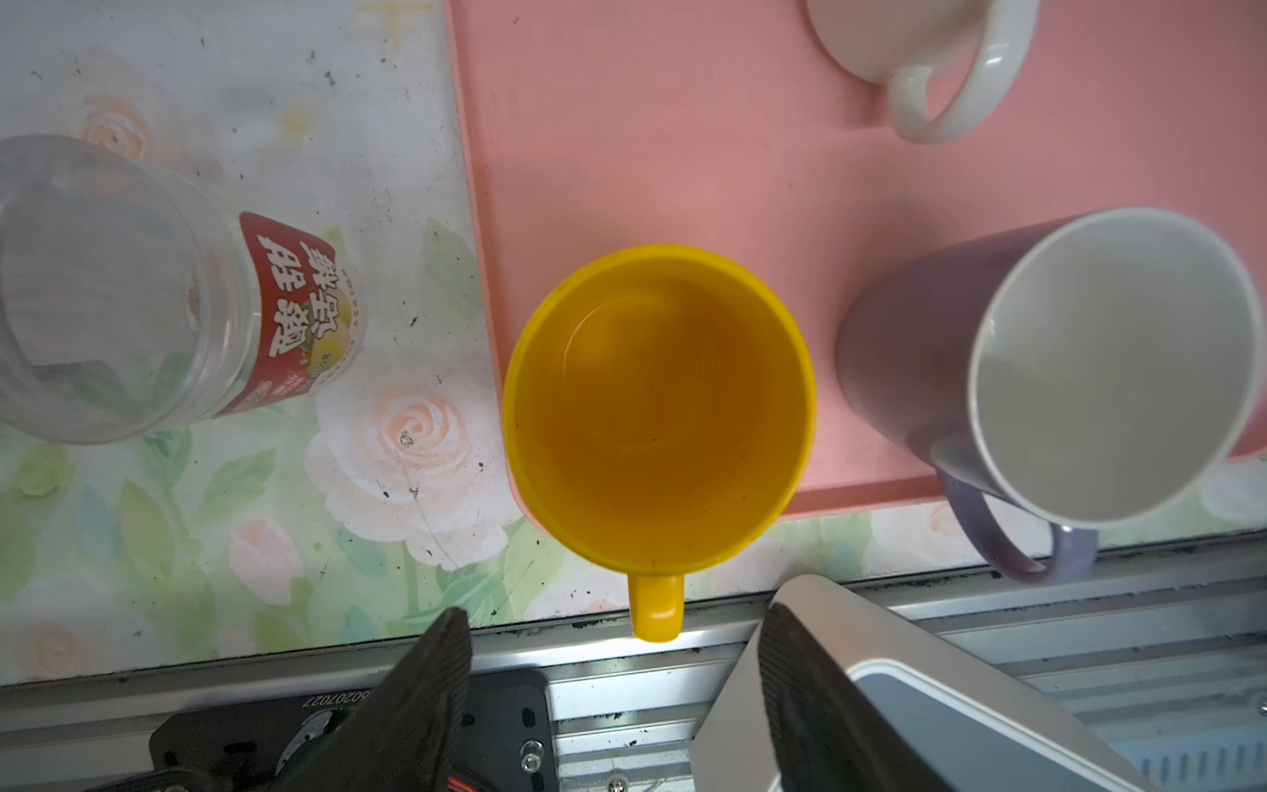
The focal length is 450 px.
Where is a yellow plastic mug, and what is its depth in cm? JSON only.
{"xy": [658, 412], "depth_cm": 21.1}
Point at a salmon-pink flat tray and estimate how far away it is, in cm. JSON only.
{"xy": [685, 171], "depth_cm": 20.1}
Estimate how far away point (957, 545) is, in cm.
22.9
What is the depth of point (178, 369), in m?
0.129
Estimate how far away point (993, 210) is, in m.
0.207
